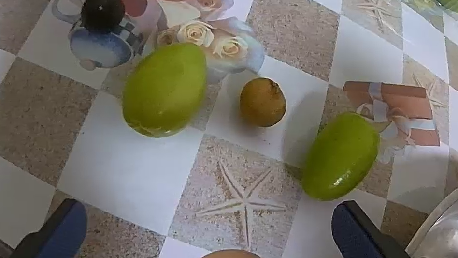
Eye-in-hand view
To wedge a folded napkin into the gap between the dark plum and the small brown fruit located at (263, 101), which side of the dark plum should it go against, from the camera's view: left or right?
a. left
b. right
Answer:
b
To stack the dark plum on top of the small brown fruit located at (263, 101), which way across the picture must the dark plum be moved, right or left?
a. left
b. right
Answer:
b
Does a band rising from the image's bottom edge touch the small brown fruit located at (263, 101) before it touches the dark plum?
a. no
b. yes
Answer:
b
Scanning the photo from top to bottom, which of the dark plum or the small brown fruit located at (263, 101) would you reach last?
a. the dark plum
b. the small brown fruit
Answer:
b
